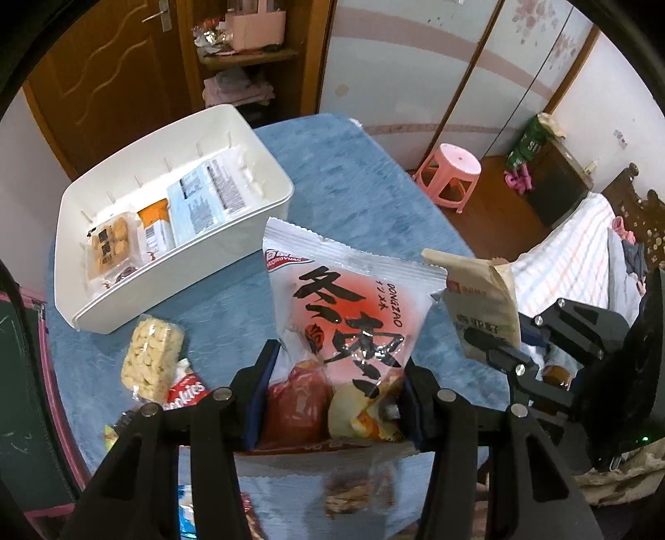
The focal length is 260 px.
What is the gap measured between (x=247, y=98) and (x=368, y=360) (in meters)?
1.098

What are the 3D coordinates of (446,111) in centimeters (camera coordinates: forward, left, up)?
(99.6, -59.5, 87.0)

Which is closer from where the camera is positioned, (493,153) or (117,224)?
(117,224)

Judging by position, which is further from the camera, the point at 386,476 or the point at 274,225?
the point at 386,476

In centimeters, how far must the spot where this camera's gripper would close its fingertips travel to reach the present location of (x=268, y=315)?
16.3

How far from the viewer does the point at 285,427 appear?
0.073 m

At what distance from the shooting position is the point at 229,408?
69 mm

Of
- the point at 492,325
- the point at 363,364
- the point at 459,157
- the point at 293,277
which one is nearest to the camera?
the point at 363,364

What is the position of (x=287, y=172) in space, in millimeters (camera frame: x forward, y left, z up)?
(365, 66, 169)

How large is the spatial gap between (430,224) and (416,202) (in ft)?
0.141

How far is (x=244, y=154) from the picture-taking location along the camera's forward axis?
0.336m

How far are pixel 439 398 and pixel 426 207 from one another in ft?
1.180

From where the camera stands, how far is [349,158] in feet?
1.297

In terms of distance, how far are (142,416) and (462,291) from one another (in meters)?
0.165

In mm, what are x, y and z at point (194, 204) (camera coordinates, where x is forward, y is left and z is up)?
(289, 177, 101)

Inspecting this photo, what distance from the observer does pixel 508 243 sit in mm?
1305

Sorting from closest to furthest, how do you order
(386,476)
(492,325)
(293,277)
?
(293,277) → (492,325) → (386,476)

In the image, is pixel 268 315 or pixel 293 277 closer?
pixel 293 277

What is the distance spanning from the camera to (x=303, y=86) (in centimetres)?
63.4

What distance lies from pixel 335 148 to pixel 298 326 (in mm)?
393

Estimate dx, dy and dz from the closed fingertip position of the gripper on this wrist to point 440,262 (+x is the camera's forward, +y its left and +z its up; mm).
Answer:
(4, -62, 45)

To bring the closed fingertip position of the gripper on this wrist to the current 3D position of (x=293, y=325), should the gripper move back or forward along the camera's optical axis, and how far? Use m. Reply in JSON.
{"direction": "back", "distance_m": 0.029}

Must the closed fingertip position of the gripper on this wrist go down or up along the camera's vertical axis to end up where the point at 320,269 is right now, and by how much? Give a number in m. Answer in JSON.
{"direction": "up", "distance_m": 0.040}

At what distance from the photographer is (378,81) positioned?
72.5 cm

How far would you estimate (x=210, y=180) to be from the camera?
0.298 meters

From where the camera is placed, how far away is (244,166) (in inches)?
13.90

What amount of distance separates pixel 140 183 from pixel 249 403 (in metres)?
0.430
